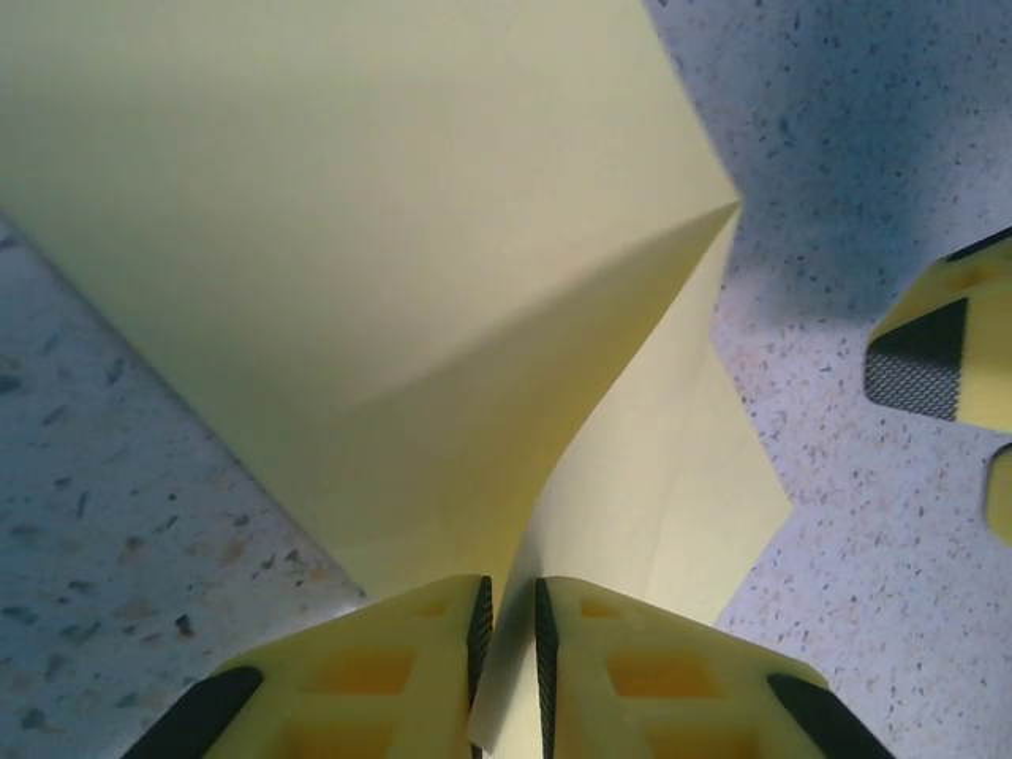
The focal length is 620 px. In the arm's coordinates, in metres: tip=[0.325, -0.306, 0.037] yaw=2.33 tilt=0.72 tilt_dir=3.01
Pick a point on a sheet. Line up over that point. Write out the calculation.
Sheet: pixel (366, 239)
Going straight down, the gripper lands at: (440, 559)
Error right in the image ≈ -0.014 m
Error up in the image ≈ 0.057 m
Image right, in the arm's axes = (cos(yaw), sin(yaw)) = (cos(2.33), sin(2.33)) = (-0.688, 0.725)
Image up, in the arm's axes = (-sin(yaw), cos(yaw)) = (-0.725, -0.688)
Move = error right × image right + error up × image up = -0.014 × (-0.688, 0.725) + 0.057 × (-0.725, -0.688) = (-0.032, -0.049) m
New position = tip + move = (0.325, -0.306) + (-0.032, -0.049) = (0.293, -0.355) m
Distance to move = √((-0.032)² + (-0.049)²) = 0.059 m
Lined up before moving (within 0.02 m)? 0.059 ≥ 0.02, so no
